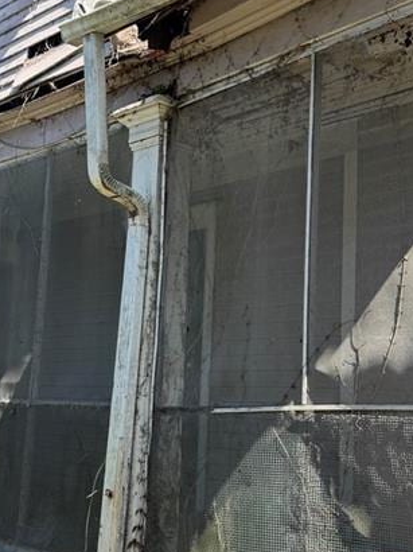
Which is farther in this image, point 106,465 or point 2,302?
point 2,302

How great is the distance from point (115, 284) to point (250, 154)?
129 cm

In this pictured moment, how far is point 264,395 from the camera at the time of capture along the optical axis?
3896 mm

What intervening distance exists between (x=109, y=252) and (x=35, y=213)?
3.24 ft

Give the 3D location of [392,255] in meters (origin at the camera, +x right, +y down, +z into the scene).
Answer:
(0.71, -0.08, 3.45)

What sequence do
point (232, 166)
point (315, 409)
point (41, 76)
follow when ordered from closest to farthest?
1. point (315, 409)
2. point (232, 166)
3. point (41, 76)

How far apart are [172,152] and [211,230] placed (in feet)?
1.91

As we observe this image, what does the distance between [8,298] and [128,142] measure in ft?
5.32

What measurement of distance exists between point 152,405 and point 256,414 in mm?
789

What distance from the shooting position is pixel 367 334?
3.50 meters

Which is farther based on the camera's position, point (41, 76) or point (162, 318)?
point (41, 76)

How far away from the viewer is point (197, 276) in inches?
175

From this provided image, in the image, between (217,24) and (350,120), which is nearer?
(350,120)

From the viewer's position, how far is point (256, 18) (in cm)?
427

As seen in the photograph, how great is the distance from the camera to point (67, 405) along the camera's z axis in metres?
5.18

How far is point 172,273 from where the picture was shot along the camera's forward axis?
180 inches

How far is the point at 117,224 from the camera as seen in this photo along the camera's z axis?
16.7 feet

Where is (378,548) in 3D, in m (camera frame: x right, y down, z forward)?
(0.62, 0.98, 3.26)

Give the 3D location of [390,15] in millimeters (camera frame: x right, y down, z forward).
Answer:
(748, -1056, 3647)

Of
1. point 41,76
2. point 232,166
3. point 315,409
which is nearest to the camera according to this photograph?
point 315,409

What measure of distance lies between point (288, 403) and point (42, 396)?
7.10 ft

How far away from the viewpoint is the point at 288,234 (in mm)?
3930

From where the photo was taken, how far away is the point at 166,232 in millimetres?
4644
